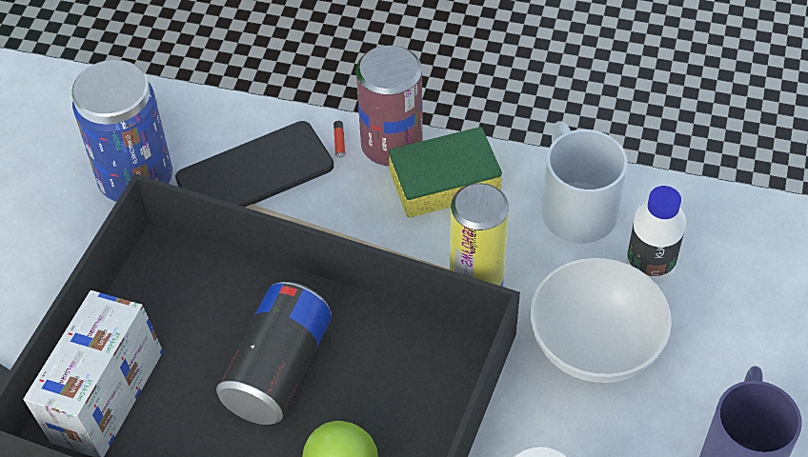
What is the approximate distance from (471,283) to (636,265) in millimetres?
180

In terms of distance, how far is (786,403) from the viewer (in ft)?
3.810

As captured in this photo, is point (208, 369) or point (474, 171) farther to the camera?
point (474, 171)

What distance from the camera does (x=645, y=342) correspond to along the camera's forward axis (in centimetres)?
130.2

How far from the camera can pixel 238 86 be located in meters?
2.379

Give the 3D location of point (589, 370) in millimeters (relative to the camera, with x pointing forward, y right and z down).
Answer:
(1295, 175, 134)

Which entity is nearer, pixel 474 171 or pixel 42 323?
pixel 42 323

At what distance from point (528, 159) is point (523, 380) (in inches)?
10.55

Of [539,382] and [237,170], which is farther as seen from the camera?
[237,170]

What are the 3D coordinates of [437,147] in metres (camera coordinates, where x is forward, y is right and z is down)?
(1.417, 0.035, -0.084)

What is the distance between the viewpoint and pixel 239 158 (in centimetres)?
145.0

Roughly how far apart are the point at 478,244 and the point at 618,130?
1105 mm

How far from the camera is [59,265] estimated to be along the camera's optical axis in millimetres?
1383

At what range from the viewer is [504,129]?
2312 mm

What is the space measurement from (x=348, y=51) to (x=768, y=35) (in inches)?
29.28

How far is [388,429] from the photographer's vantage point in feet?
4.150

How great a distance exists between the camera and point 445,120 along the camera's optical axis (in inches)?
91.55
